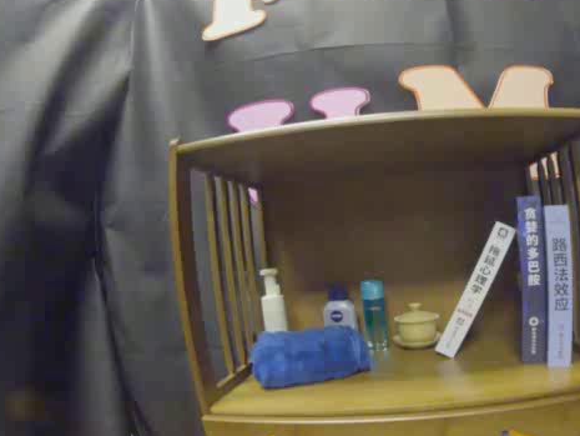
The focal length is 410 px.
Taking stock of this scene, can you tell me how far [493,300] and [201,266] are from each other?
599mm

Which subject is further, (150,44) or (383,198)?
(150,44)

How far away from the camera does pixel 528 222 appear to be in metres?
0.498

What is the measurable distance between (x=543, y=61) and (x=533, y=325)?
749 mm

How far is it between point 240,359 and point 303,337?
0.118 metres

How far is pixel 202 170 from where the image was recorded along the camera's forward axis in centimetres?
60.0

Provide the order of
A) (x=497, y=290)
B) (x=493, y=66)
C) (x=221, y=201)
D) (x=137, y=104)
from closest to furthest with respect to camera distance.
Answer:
(x=221, y=201) < (x=497, y=290) < (x=493, y=66) < (x=137, y=104)

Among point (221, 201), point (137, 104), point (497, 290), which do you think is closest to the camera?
point (221, 201)

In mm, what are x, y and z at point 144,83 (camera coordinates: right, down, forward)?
(-380, -392, 931)

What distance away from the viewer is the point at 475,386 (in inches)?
17.09

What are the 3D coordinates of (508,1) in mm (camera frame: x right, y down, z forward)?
(511, -705, 842)

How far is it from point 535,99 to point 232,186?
0.684 metres

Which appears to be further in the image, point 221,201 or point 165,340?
point 165,340

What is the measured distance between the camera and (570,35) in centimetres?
79.3

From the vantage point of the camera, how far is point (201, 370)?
482 mm

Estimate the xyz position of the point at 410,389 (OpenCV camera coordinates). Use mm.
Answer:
(150, 252, 467)

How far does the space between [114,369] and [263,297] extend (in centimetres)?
38.7

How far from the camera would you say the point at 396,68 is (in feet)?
2.782

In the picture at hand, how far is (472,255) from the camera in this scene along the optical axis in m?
0.741

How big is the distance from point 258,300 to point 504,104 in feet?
2.299

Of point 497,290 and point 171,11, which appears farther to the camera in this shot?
point 171,11

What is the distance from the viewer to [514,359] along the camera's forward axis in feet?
1.662

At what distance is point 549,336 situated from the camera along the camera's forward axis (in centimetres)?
44.4
